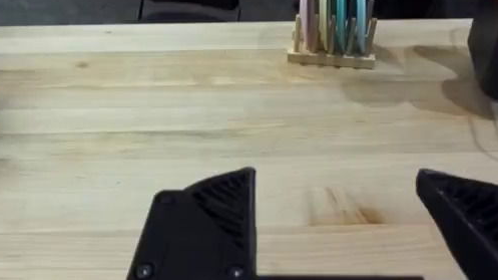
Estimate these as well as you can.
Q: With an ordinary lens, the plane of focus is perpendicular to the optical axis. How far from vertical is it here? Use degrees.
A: roughly 45°
